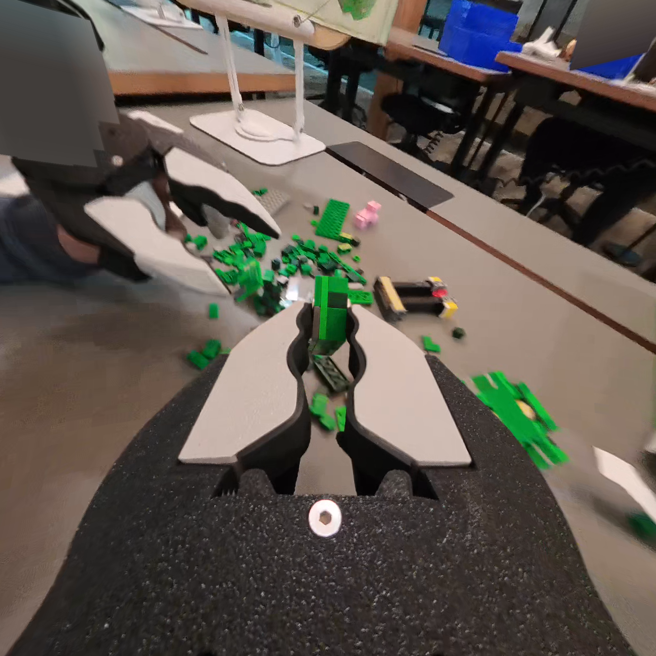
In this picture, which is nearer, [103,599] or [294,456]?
[103,599]

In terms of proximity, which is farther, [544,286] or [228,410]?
[544,286]

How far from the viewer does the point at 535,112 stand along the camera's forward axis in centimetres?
292.3

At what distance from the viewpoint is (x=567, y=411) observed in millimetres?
253

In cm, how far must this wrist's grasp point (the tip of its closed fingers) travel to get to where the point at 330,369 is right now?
10.2

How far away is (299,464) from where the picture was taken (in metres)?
0.19

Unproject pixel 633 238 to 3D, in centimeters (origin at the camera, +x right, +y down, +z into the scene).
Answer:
(245.8, -71.9, 221.4)

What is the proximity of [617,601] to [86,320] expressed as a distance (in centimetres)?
43.0

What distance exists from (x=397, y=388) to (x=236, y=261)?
0.891 ft

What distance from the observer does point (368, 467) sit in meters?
0.07

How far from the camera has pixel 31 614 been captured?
0.13 meters

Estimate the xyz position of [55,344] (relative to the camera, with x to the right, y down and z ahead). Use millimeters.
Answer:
(-216, 13, 219)

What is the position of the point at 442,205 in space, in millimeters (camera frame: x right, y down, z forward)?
(196, -211, 472)

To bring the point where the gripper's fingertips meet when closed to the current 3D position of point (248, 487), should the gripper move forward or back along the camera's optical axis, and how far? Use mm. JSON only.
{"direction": "back", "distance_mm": 87}

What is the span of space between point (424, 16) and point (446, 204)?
14.995 feet

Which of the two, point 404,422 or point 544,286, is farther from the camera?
point 544,286

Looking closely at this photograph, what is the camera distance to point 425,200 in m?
0.47

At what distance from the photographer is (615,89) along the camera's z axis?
3.292 ft

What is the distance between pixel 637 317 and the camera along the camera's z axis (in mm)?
357

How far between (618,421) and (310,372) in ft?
0.94

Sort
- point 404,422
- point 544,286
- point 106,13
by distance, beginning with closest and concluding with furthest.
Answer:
point 404,422, point 544,286, point 106,13

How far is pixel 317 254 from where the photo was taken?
333 mm

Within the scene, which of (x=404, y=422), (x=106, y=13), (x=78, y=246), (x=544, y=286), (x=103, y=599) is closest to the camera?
(x=103, y=599)

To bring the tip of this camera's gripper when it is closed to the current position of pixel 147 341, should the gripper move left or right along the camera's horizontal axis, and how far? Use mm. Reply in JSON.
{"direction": "left", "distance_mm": 153}

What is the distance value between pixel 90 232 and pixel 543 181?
174.9 centimetres

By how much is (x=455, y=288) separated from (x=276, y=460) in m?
0.33

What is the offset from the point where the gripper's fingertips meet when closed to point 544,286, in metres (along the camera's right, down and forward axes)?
(0.294, -0.047, 0.231)
